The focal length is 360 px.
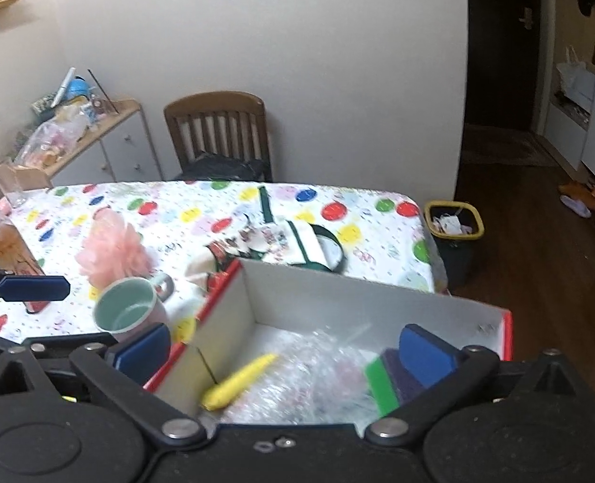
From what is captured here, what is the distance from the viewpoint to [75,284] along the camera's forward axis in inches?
19.72

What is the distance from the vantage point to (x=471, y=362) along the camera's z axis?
0.09 meters

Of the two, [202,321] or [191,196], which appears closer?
[202,321]

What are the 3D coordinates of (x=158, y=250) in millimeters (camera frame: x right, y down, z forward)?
(-225, 14, 546)

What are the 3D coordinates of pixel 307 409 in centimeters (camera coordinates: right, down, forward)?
(0.9, 14.9, 29.0)

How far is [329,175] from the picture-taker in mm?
1355

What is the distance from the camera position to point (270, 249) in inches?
19.69

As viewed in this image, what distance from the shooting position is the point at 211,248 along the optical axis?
0.47 meters

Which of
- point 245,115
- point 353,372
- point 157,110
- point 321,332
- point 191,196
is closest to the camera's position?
point 353,372

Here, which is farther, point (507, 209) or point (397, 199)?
point (507, 209)

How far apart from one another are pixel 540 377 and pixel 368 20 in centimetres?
117.7

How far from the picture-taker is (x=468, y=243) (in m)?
1.19

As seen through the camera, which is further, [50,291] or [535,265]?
[535,265]

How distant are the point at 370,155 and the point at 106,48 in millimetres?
1141

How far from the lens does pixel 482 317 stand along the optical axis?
279mm

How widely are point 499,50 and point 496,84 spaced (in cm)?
28.2

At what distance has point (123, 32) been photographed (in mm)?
1067

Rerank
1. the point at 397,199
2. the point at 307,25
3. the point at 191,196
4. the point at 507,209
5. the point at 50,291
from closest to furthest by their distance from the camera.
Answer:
the point at 50,291 → the point at 397,199 → the point at 191,196 → the point at 307,25 → the point at 507,209

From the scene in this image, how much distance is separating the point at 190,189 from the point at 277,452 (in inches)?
26.82

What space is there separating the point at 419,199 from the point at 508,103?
178.8 cm

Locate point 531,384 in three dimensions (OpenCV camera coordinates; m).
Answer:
(0.063, 0.038, 0.073)

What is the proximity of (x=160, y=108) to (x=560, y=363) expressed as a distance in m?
1.46

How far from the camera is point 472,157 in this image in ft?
7.03
